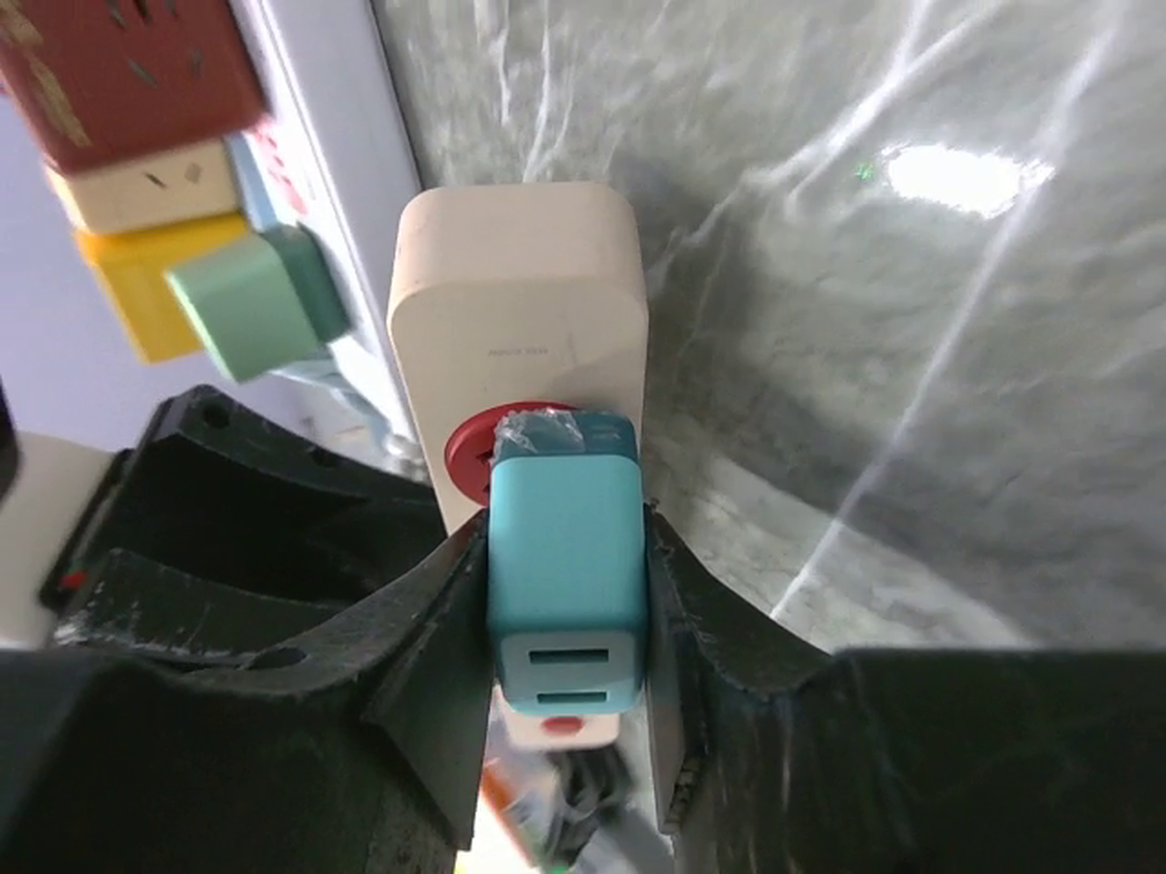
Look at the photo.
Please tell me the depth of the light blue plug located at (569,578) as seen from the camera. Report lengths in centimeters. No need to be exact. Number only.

12

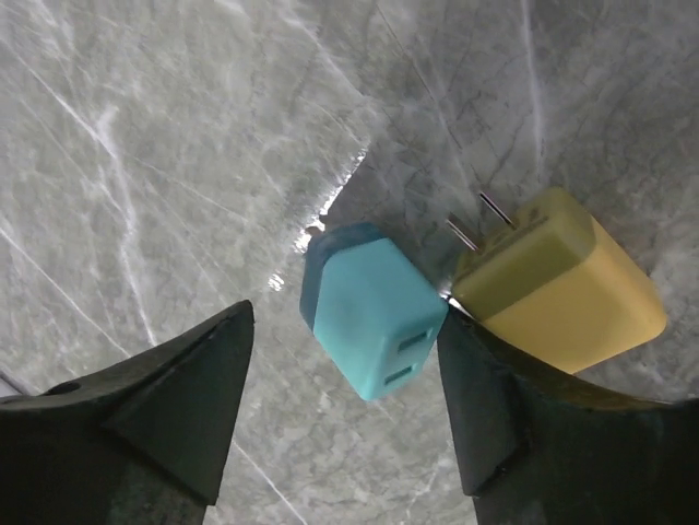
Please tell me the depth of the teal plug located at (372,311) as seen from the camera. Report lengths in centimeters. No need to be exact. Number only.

12

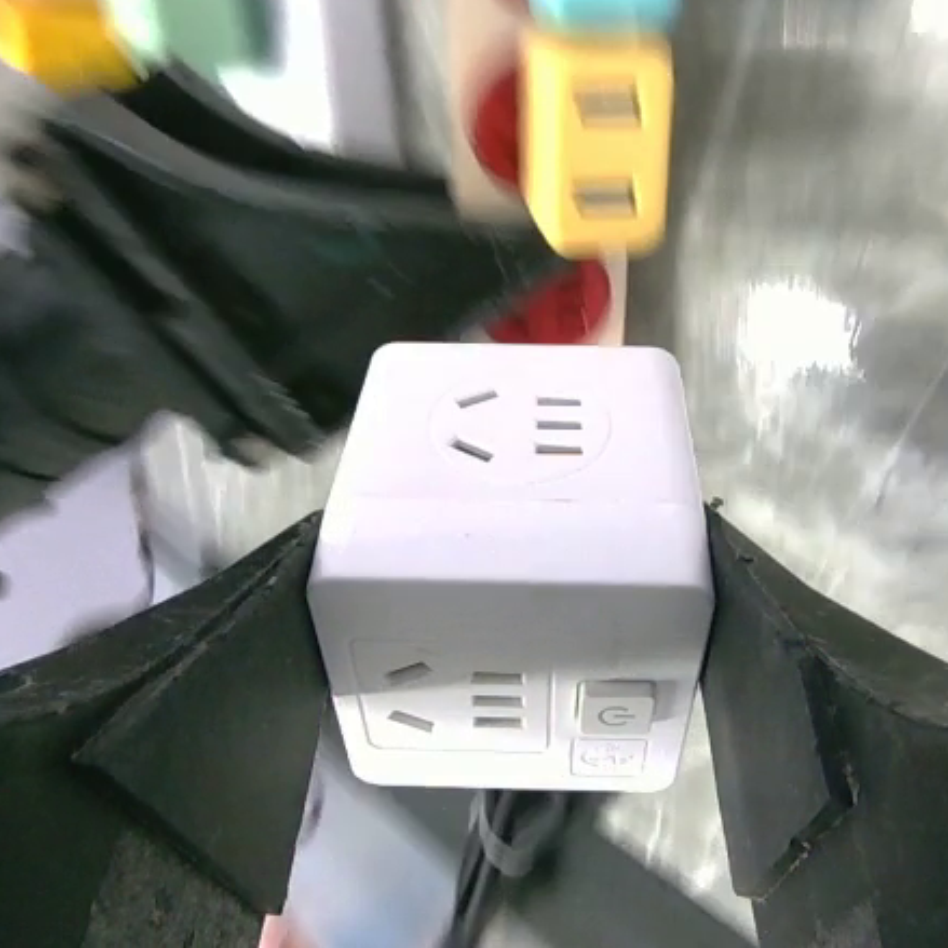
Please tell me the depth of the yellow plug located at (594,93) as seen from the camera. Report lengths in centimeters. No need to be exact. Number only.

15

